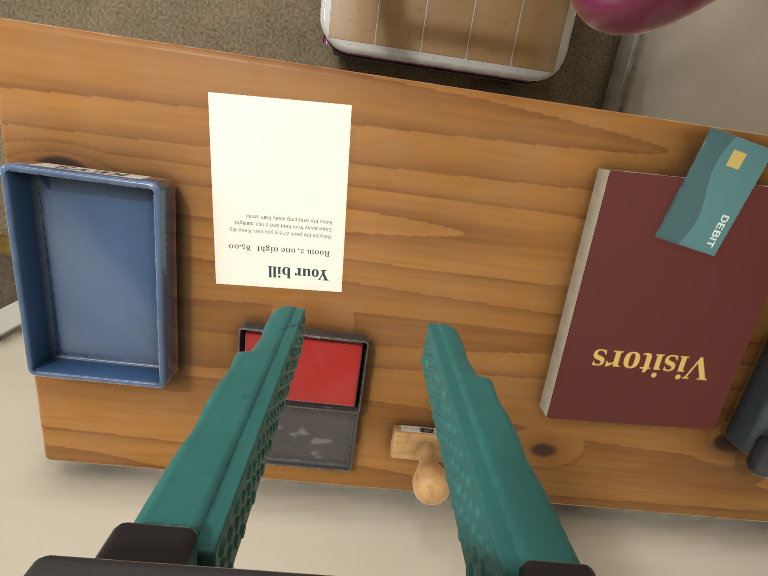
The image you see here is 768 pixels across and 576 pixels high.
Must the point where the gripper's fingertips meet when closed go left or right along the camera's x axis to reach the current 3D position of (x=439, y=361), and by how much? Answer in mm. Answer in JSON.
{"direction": "right", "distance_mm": 24}

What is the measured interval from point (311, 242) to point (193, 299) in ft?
0.37

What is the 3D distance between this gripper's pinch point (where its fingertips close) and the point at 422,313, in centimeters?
22.6

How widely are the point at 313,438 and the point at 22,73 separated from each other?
369 mm

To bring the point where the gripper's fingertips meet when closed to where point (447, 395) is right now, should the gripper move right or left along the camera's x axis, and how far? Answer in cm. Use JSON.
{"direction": "right", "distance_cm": 2.5}

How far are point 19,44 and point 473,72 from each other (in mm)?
817

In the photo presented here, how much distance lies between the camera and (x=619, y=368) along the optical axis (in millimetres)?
390

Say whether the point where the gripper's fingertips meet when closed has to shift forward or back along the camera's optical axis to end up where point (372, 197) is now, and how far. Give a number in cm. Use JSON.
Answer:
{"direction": "forward", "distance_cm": 18.8}

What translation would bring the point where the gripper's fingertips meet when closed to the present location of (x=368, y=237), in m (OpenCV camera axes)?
(-0.005, -0.059, 0.199)

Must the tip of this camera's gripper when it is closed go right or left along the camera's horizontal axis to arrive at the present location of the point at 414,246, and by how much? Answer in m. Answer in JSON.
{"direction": "right", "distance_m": 0.032}

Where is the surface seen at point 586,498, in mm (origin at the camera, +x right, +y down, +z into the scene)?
(210, 218, 463)

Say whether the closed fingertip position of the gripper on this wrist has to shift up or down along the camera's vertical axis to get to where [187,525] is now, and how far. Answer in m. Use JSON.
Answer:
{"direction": "down", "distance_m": 0.020}

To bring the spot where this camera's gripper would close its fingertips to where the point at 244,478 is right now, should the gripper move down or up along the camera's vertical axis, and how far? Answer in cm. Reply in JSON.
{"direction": "down", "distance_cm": 1.8}

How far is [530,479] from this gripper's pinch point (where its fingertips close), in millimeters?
87

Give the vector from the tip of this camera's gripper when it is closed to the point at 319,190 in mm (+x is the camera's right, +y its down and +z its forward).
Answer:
(-44, -95, 184)

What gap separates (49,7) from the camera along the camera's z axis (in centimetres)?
100.6

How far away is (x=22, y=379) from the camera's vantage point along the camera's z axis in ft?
1.88

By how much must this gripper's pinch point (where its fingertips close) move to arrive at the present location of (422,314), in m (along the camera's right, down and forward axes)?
(0.041, 0.005, 0.223)

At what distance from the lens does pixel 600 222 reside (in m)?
0.35

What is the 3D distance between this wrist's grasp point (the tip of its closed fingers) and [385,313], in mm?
222
